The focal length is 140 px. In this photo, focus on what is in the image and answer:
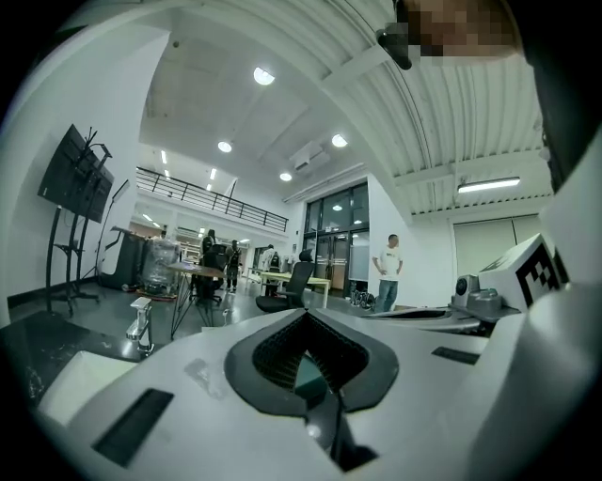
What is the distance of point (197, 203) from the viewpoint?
16.048 ft

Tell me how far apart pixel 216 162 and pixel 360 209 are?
6.217 meters

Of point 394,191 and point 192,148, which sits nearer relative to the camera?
point 394,191

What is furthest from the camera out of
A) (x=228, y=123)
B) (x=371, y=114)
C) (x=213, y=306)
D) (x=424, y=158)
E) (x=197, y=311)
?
(x=228, y=123)

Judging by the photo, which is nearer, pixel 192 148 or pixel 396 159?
pixel 396 159

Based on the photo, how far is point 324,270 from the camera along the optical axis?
5459 millimetres

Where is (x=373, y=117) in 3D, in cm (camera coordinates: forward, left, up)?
(123.8, -81.4, 141.1)

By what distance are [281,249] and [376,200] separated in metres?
4.790

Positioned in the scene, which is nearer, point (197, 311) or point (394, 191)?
point (197, 311)

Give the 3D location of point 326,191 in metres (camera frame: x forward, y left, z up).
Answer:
(5.641, -0.970, 2.009)

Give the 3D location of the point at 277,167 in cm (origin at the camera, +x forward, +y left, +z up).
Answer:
(599.8, 115.3, 328.5)

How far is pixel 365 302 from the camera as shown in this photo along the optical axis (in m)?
3.470

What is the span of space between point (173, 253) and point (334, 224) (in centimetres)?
512.3

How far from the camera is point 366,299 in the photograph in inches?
137.79

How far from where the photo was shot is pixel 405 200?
8.707 ft

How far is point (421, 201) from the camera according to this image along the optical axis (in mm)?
2584

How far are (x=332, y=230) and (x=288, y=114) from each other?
173.14 inches

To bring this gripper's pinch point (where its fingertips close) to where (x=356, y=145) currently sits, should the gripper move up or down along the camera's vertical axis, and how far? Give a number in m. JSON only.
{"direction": "up", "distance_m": 1.156}

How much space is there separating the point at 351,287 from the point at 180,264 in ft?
15.238

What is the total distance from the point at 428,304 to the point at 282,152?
693.7 centimetres

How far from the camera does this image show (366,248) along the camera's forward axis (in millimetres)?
4490

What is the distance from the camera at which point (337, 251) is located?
17.290 feet

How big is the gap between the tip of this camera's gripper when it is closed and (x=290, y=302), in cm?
150.9

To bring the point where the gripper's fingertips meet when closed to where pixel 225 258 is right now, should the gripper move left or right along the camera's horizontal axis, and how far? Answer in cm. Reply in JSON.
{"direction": "left", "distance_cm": 145.0}

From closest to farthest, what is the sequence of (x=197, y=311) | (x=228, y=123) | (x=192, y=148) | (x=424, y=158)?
1. (x=424, y=158)
2. (x=197, y=311)
3. (x=228, y=123)
4. (x=192, y=148)

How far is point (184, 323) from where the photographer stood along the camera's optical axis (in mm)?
1327

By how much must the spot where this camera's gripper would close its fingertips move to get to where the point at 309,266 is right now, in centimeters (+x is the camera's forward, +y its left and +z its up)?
(170.4, -7.8, -29.3)
